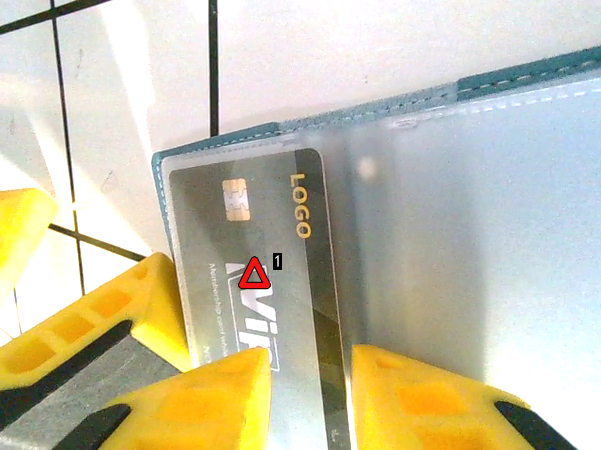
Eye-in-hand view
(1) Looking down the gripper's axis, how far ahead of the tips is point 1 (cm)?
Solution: Roughly 2cm ahead of the tips.
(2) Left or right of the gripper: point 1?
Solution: Pretty sure it's left.
